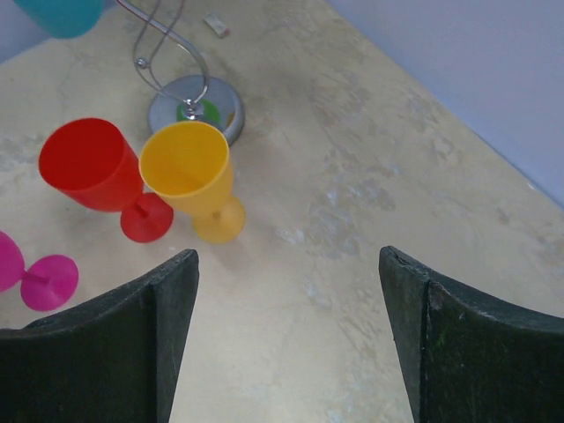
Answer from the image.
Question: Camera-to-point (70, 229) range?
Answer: It's about 48.0cm away.

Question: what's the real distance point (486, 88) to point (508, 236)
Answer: The distance is about 21.0cm.

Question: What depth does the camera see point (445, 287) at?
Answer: 9.5cm from the camera.

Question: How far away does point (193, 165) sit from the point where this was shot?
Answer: 38.9cm or so.

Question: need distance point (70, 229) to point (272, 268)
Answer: Close to 28.9cm.

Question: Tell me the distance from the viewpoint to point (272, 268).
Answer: Approximately 45.7cm.

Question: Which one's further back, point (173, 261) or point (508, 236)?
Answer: Point (508, 236) is the farther one.

